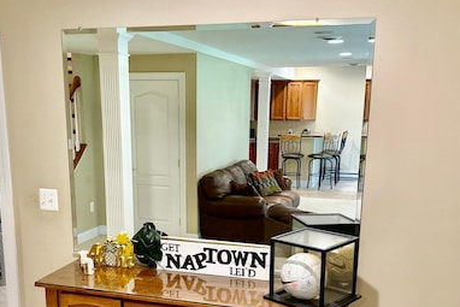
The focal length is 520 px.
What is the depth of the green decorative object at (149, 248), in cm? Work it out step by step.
Edges: (149, 221), (149, 267)
Actual span ≈ 22.6 cm
Apparent span = 267 - 221 = 46 px
Distance = focal length · actual span / apparent span = 520 · 22.6 / 46 = 255.5 cm
